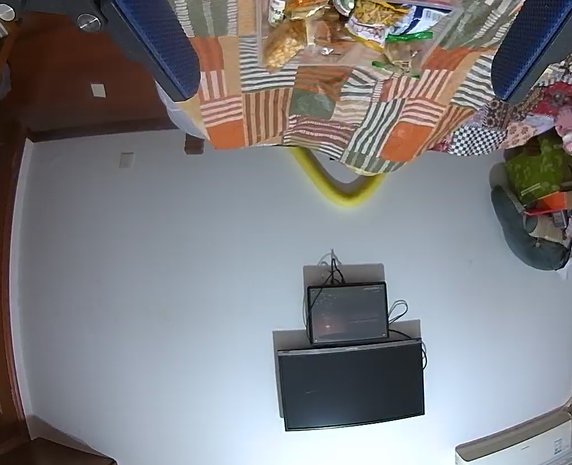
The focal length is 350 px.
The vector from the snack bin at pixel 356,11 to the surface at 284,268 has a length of 1.48 m.
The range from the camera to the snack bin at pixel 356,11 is 0.36 m.
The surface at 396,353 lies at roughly 1.62 m from the camera.
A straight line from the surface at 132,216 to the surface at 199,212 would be 0.40 m long.
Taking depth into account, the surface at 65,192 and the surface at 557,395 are 3.37 m apart.
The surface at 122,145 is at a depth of 1.89 m.
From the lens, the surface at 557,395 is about 1.60 m away.
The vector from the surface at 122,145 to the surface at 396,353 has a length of 1.90 m.
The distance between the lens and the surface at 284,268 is 1.77 m.
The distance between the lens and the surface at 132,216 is 1.82 m.
